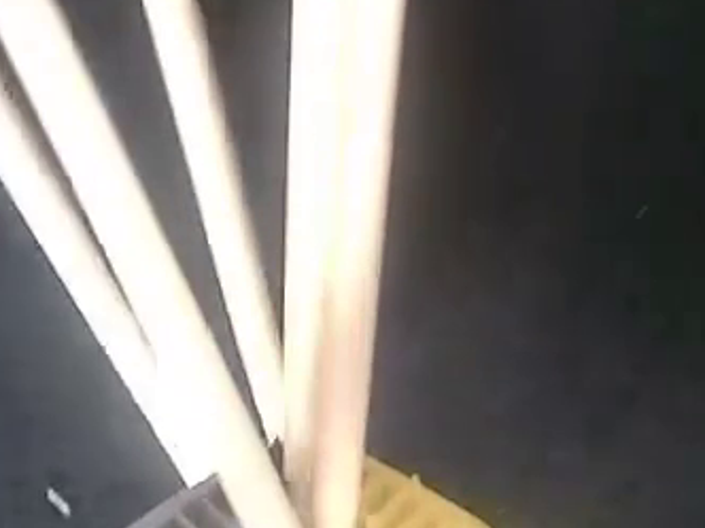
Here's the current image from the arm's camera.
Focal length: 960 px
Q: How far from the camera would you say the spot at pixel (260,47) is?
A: Depth: 5.1 inches.
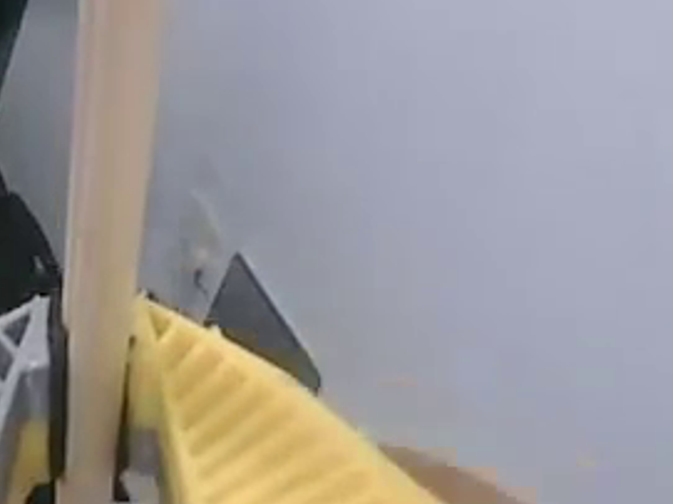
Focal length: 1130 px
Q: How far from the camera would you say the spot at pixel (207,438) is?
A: Depth: 4.1 inches.
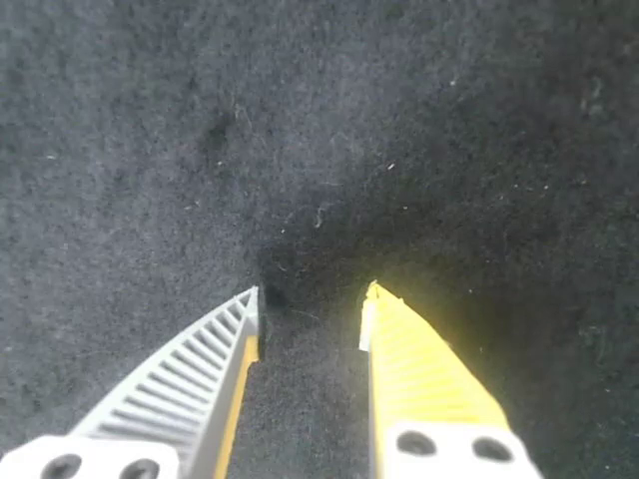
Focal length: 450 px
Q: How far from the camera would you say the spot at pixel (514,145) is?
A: Depth: 4.4 inches.
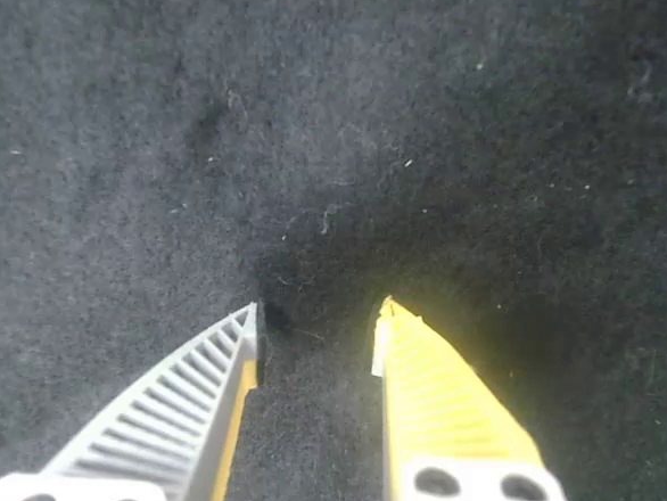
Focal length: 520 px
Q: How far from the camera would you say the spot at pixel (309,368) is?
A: Depth: 5.1 inches.
